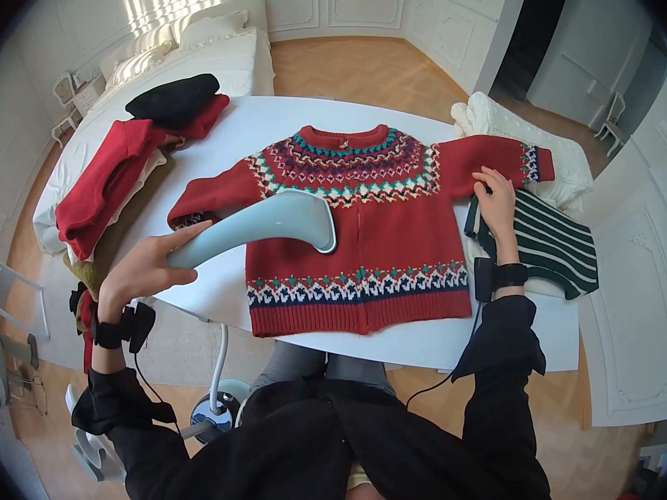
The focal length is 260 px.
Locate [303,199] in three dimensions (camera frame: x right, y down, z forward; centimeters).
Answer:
(-4.6, -7.8, 39.1)

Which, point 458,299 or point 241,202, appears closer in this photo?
point 458,299

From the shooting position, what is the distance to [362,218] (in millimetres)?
416

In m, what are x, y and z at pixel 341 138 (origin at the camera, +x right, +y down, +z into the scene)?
(0.018, -0.241, 0.518)

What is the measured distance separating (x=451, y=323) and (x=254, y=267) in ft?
1.055

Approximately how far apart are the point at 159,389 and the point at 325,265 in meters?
1.197

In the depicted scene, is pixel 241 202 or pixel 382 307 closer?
pixel 382 307

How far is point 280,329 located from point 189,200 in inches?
10.81

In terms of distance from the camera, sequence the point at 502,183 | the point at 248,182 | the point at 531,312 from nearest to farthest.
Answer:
the point at 531,312
the point at 502,183
the point at 248,182

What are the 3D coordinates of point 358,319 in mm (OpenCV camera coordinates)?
(35, 100, 360)

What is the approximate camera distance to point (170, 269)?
0.253 metres

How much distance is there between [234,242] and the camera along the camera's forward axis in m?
0.327

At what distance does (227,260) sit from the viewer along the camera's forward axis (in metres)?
0.398

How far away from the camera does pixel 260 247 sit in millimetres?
408

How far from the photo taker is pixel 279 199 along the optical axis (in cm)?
37.0

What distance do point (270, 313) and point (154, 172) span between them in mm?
427

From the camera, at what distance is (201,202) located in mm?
394

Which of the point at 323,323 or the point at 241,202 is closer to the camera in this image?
the point at 323,323

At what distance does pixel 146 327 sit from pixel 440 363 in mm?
417

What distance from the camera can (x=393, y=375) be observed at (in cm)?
100.2

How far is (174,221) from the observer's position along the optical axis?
1.302 ft

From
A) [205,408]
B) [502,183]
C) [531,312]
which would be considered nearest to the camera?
[531,312]

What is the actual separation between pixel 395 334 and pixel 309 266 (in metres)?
0.167
